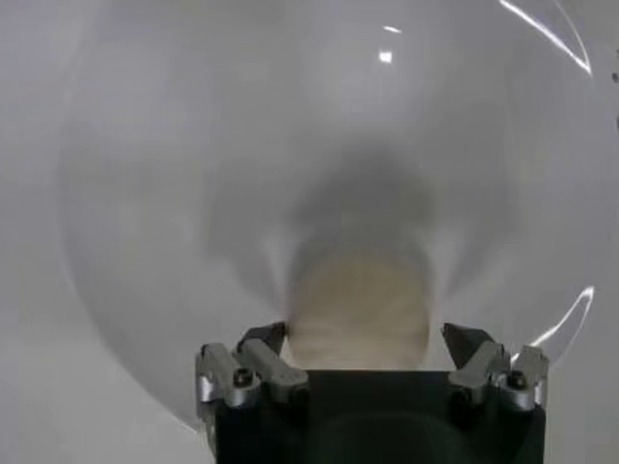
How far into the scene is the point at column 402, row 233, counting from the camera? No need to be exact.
25 centimetres
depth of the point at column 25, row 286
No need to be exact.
24 centimetres
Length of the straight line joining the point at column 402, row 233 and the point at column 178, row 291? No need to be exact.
14 centimetres
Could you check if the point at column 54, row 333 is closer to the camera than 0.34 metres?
yes
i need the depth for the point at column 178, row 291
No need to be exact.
24 centimetres
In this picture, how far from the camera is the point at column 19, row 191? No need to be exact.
24 centimetres
